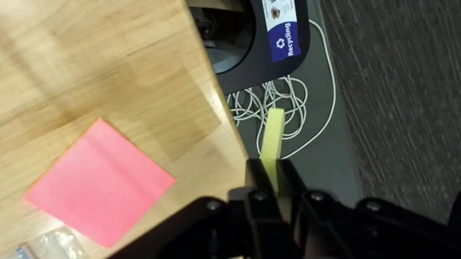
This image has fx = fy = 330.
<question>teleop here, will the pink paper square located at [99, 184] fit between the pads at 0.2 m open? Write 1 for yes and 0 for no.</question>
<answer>1</answer>
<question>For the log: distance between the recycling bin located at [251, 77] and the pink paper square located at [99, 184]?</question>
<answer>Around 57.8 cm, point to point.</answer>
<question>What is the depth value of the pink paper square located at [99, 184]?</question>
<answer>It's roughly 24.3 cm from the lens.</answer>
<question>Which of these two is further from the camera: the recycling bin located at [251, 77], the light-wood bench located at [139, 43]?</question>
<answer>The recycling bin is the more distant one.</answer>
